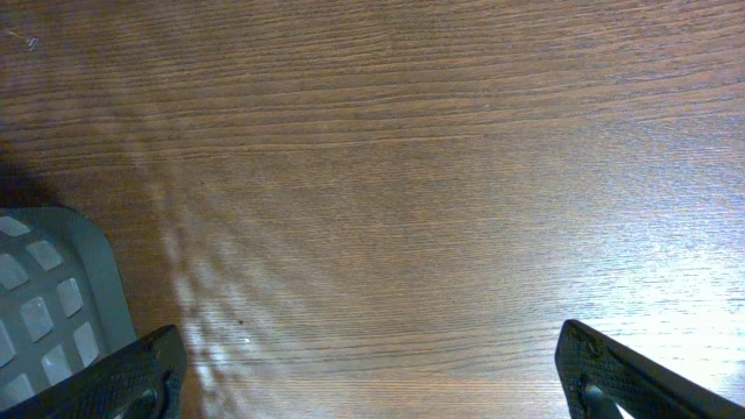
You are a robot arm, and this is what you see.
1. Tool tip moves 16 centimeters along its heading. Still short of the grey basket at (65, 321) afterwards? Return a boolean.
false
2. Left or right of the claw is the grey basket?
left
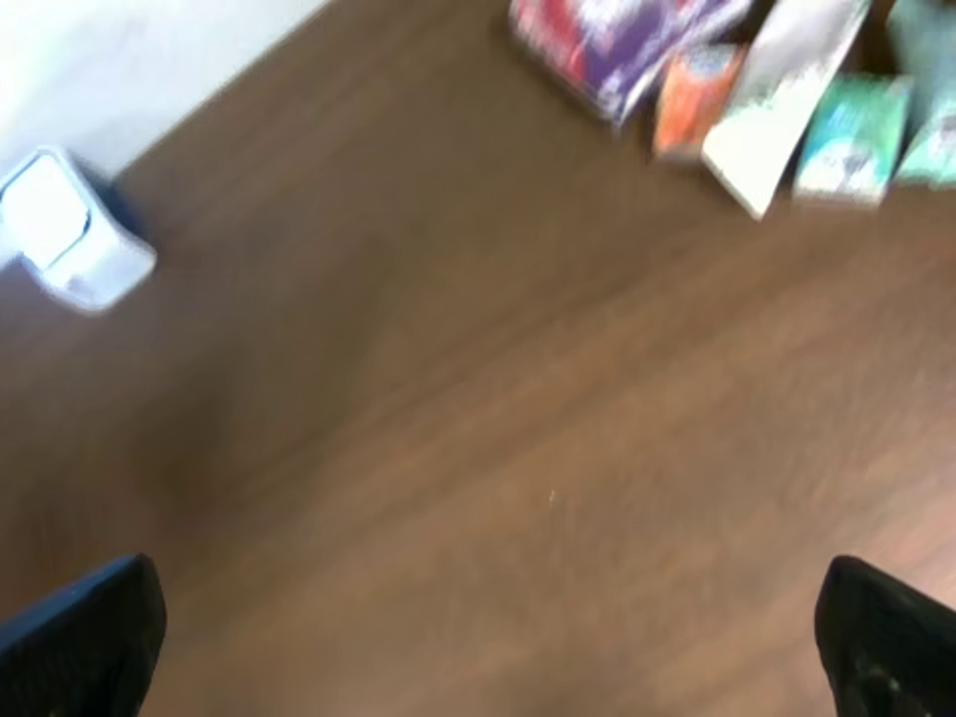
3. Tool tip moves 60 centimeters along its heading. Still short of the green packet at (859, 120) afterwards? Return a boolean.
false
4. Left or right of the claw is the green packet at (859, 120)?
right
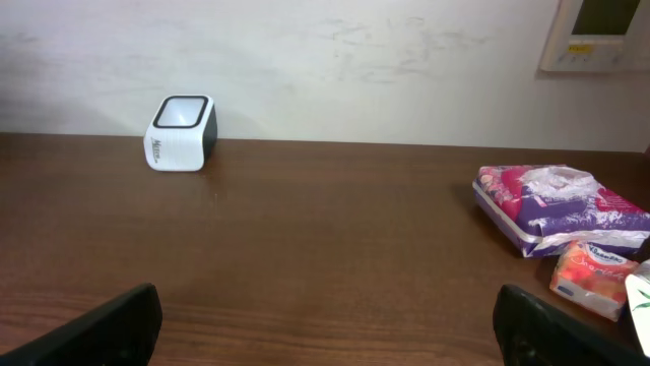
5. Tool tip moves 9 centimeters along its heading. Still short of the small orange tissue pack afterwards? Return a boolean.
true
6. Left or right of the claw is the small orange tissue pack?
right
